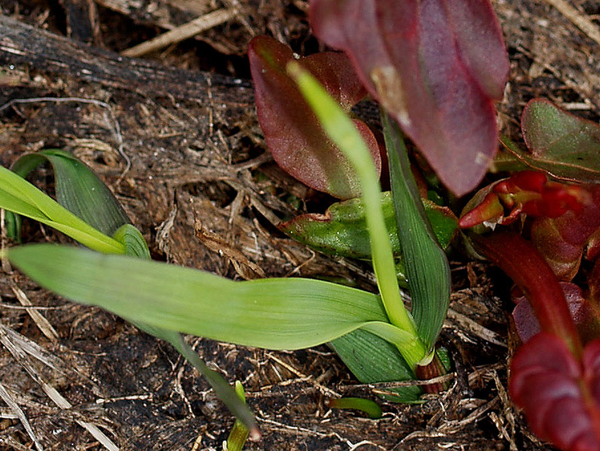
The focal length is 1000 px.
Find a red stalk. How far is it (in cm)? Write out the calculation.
Pixel: (533, 283)
Edge pixels: (494, 234), (581, 355)
Span in pixels = sqrt((581 - 494)^2 + (355 - 234)^2) = 149 px
Physical span ≈ 2.7 cm
Distance from the camera = focal length * physical span / span in pixels = 1000 * 2.7 / 149 = 18.1 cm
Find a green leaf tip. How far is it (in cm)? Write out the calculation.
Pixel: (418, 242)
Edge pixels: (384, 113), (431, 346)
Span in pixels = sqrt((431 - 384)^2 + (346 - 113)^2) = 238 px
Physical span ≈ 4.2 cm
Distance from the camera = focal length * physical span / span in pixels = 1000 * 4.2 / 238 = 17.6 cm
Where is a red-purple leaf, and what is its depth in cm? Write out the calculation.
Pixel: (300, 120)
Edge pixels: (269, 37), (344, 197)
Span in pixels = sqrt((344 - 269)^2 + (197 - 37)^2) = 177 px
Physical span ≈ 3.4 cm
Distance from the camera = focal length * physical span / span in pixels = 1000 * 3.4 / 177 = 19.2 cm
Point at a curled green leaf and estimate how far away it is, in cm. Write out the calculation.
Pixel: (354, 229)
Edge pixels: (281, 229), (457, 222)
Span in pixels = sqrt((457 - 281)^2 + (229 - 222)^2) = 176 px
Physical span ≈ 3.5 cm
Distance from the camera = focal length * physical span / span in pixels = 1000 * 3.5 / 176 = 19.9 cm
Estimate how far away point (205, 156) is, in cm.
23.2
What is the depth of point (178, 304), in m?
0.153
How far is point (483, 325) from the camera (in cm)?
20.9
